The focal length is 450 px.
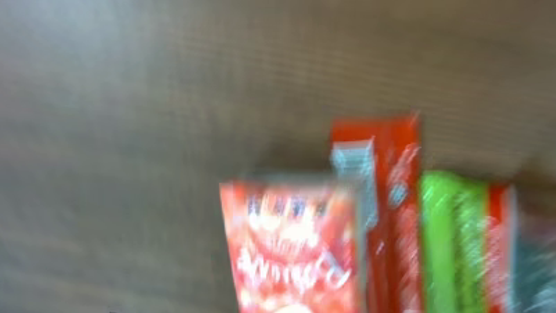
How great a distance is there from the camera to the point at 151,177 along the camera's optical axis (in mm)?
202

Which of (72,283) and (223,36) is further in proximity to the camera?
(72,283)

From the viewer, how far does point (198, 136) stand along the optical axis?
195mm

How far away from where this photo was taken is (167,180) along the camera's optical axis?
0.660 ft

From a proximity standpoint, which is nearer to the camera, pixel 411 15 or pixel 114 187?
pixel 411 15

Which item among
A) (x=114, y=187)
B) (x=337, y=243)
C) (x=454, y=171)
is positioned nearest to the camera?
(x=337, y=243)

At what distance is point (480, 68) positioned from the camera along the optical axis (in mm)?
169

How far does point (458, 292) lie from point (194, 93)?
13.5cm

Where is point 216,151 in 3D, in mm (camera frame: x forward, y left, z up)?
(195, 25, 2)

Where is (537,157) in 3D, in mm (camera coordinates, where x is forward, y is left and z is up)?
(171, -106, 0)

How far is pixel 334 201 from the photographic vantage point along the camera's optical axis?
15.3 centimetres

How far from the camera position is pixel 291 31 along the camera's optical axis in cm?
18.0

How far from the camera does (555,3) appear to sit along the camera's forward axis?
160 mm

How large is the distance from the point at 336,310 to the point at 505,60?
4.56 inches

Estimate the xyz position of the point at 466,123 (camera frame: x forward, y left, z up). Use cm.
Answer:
(17.4, -7.6, 1.3)

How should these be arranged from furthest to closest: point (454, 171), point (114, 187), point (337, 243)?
1. point (114, 187)
2. point (454, 171)
3. point (337, 243)

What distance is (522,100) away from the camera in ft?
0.55

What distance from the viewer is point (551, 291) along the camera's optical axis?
0.508 feet

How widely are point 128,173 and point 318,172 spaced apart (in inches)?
3.23

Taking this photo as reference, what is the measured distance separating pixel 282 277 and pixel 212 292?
0.06 meters

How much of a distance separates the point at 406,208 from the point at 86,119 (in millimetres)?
139

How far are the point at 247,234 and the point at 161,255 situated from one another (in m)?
0.06
